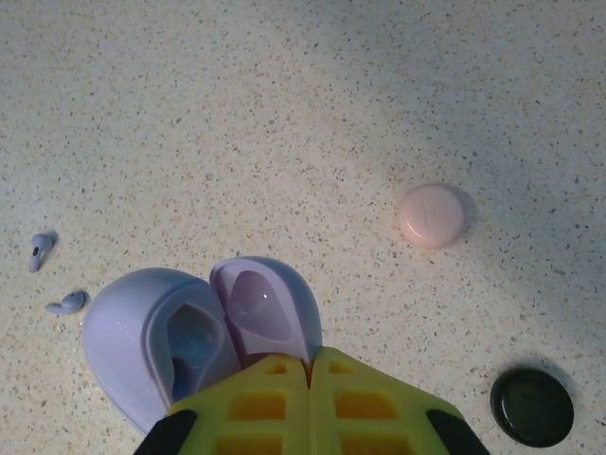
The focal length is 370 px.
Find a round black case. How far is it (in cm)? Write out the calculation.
Location: (532, 408)
Opposite edges: (506, 432), (557, 381)
Apparent size = √((557 − 506)² + (432 − 381)²) = 72 px
Physical size ≈ 4.8 cm
Distance = focal length × physical size ÷ apparent size = 370 × 4.8 ÷ 72 = 24.7 cm
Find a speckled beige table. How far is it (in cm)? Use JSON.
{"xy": [284, 114], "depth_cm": 32.4}
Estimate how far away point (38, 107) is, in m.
0.353
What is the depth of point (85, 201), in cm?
32.5
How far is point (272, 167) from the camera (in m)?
0.314
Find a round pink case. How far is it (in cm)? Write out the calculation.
Location: (432, 215)
Opposite edges: (397, 216), (465, 216)
Apparent size = 465 − 397 = 68 px
Physical size ≈ 4.9 cm
Distance = focal length × physical size ÷ apparent size = 370 × 4.9 ÷ 68 = 26.7 cm
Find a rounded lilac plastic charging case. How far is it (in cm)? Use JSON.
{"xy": [142, 342], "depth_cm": 6.7}
